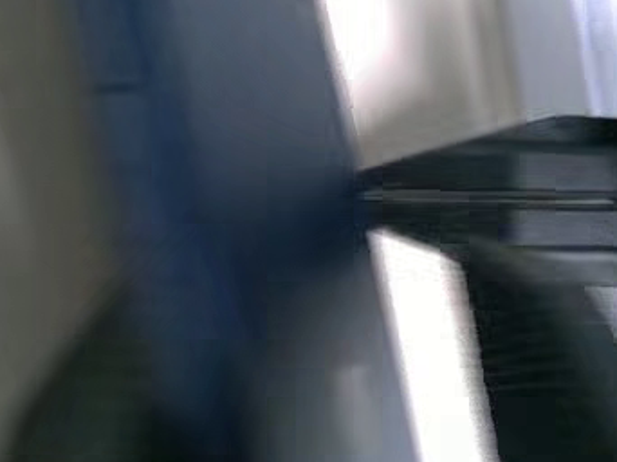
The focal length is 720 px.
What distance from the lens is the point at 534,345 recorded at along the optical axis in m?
0.079

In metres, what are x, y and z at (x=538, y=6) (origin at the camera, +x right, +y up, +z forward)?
(0.077, 0.076, 0.239)

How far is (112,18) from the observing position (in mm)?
63

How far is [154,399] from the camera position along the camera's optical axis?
66 millimetres

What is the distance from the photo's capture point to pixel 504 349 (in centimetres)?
8.4

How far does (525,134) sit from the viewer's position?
12.9 centimetres

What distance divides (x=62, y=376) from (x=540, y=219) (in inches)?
3.69

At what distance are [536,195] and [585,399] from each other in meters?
0.069

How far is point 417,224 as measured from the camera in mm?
130

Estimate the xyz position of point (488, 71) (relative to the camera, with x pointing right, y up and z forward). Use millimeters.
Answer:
(55, 49, 221)

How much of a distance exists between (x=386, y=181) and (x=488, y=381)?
0.052 meters

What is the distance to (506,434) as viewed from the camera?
3.21 inches

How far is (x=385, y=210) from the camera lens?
0.431ft

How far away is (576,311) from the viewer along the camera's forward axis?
7.8 cm

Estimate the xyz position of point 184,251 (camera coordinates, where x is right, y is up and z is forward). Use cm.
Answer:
(-1.1, -0.2, 6.3)
